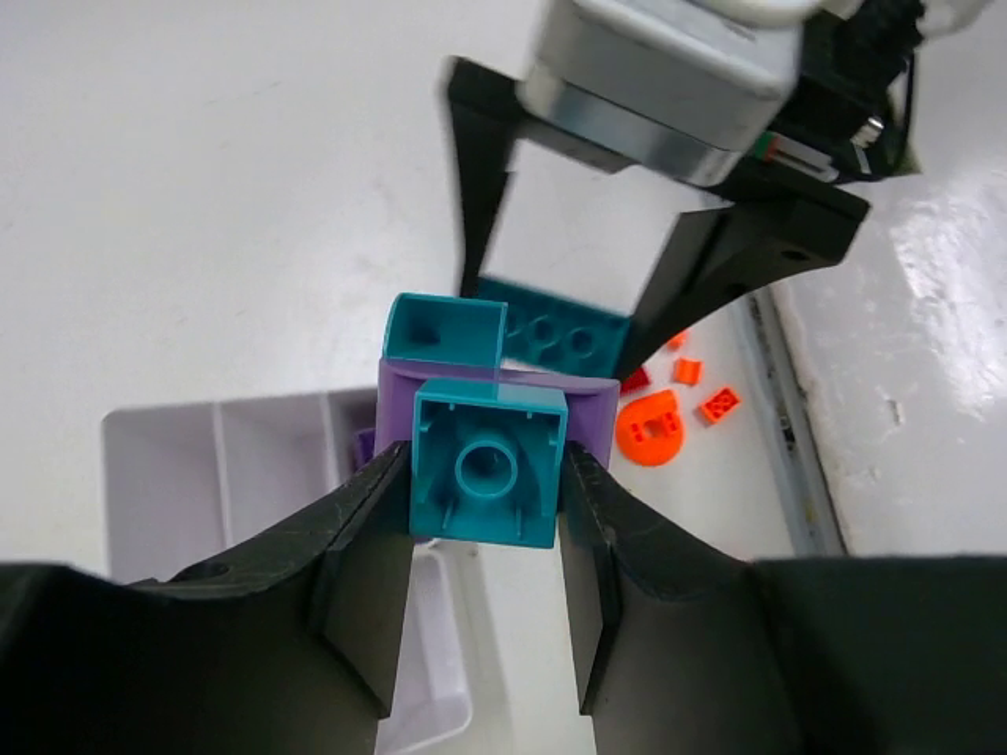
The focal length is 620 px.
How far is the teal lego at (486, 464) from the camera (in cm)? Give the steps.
Physical size ≈ 3.4 cm
Edge pixels: (479, 540), (494, 384)
Size in pixels = √((494 - 479)² + (540 - 384)²) = 157 px
Distance = focal length × physical size / size in pixels = 620 × 3.4 / 157 = 13.4 cm
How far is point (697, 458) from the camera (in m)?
0.415
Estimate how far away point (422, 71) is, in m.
0.490
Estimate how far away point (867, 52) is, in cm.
10.2
